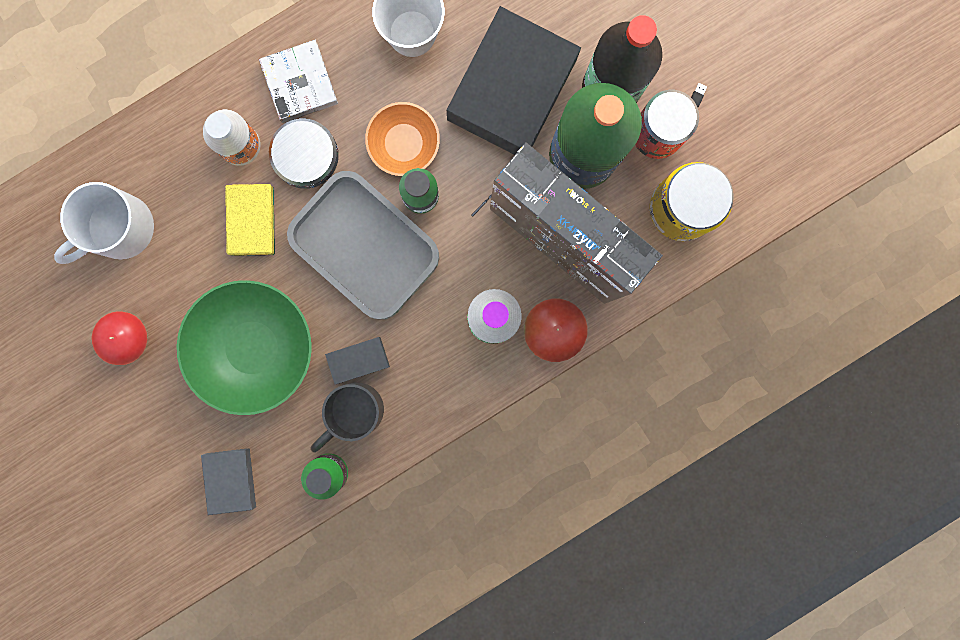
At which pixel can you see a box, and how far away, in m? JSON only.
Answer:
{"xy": [298, 81], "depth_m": 1.646}

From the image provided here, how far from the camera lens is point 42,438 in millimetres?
1657

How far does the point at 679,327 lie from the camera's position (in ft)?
7.920

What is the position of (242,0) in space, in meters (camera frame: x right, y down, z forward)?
(-0.441, -0.593, 2.423)

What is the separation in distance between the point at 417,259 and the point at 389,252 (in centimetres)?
3.7

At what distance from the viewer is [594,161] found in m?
1.439

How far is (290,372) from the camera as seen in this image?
64.69 inches

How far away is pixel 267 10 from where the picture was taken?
242.3 centimetres

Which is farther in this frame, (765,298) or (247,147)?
(765,298)

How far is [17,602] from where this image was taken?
1652mm

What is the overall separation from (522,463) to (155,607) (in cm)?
90.3

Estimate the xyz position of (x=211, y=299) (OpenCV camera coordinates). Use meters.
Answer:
(-0.334, -0.025, 1.623)

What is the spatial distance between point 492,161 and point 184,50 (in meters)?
0.982

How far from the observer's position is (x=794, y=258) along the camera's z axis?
2.419 meters

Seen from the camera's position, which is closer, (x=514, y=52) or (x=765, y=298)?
(x=514, y=52)

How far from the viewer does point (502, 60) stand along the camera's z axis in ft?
5.254

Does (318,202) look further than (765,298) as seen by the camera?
No

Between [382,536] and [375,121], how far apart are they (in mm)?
995
